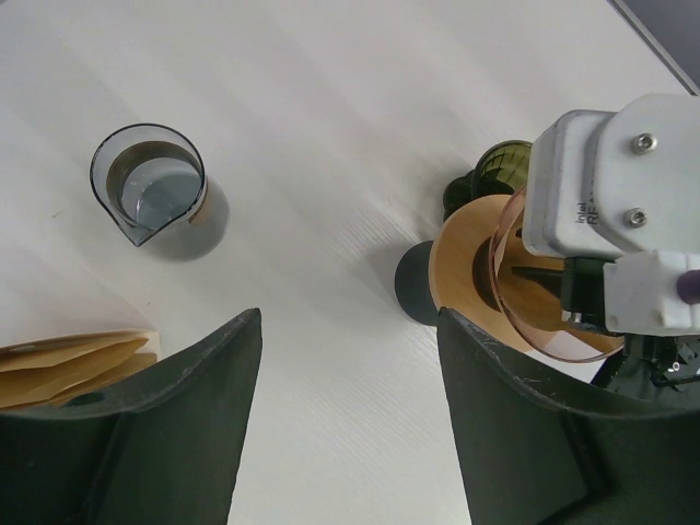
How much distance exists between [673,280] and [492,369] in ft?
0.184

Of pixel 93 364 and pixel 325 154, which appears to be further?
pixel 325 154

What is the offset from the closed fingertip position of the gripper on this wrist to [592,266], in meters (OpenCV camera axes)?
(0.069, -0.018, -0.030)

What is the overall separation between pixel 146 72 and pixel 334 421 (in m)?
0.390

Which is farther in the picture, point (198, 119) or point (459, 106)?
point (459, 106)

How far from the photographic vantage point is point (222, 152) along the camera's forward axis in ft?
1.390

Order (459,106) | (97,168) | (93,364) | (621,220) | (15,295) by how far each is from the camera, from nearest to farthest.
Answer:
(621,220)
(97,168)
(93,364)
(15,295)
(459,106)

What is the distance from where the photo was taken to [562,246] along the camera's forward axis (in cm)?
11.8

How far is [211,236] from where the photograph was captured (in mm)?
411

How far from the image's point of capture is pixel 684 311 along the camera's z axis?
10.6 cm

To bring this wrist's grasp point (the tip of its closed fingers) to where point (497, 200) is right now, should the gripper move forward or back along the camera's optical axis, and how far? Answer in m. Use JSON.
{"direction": "forward", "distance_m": 0.173}

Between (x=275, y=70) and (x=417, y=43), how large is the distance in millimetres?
167

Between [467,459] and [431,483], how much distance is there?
0.372m

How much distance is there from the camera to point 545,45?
0.521 m

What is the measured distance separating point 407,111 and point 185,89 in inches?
9.14

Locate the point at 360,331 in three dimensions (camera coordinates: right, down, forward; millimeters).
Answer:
(7, 67, 436)

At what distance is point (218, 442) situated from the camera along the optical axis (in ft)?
0.329

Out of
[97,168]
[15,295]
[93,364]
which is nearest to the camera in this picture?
[97,168]

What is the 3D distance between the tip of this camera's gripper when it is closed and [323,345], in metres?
0.286

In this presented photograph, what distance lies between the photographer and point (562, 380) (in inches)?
3.32

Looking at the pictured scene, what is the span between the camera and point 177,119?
1.369 feet

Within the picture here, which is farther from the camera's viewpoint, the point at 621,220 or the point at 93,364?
the point at 93,364

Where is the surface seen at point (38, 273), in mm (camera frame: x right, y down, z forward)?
(-281, 7, 377)

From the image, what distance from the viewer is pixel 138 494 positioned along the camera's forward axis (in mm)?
67

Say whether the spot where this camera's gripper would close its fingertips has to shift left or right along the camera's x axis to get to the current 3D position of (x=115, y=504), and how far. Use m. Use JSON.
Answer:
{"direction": "left", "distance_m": 0.034}

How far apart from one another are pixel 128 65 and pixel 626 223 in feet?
1.500

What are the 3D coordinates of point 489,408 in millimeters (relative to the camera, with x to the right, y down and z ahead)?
(30, 31, 94)
